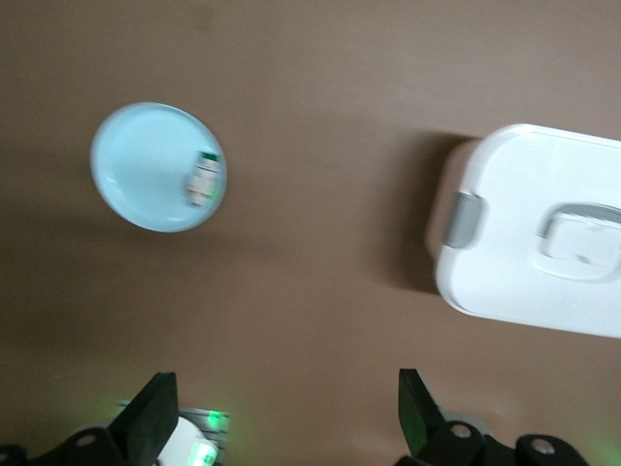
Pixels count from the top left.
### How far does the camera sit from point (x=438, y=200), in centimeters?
56.0

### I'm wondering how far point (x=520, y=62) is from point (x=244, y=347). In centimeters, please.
61.7

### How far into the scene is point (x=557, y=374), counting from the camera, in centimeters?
69.3

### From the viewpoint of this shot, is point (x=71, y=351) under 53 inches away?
yes

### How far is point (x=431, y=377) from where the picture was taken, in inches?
27.0

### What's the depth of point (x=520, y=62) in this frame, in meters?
0.531

